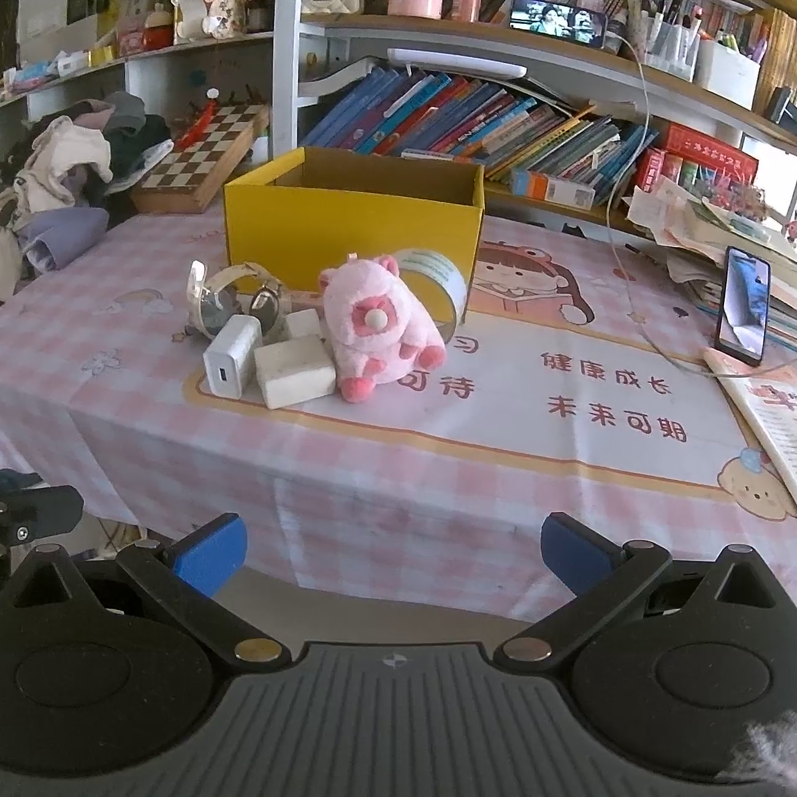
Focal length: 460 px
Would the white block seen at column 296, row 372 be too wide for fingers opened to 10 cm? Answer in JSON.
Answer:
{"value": false}
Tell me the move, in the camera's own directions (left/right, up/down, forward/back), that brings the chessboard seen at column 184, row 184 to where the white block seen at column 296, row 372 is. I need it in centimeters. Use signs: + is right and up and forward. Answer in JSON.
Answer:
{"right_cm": 25.9, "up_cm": -32.7, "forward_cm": -29.5}
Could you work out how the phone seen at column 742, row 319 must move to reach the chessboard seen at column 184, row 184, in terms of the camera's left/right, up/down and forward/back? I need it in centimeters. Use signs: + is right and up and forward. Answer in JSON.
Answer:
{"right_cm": -77.1, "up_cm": 24.0, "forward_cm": 16.1}
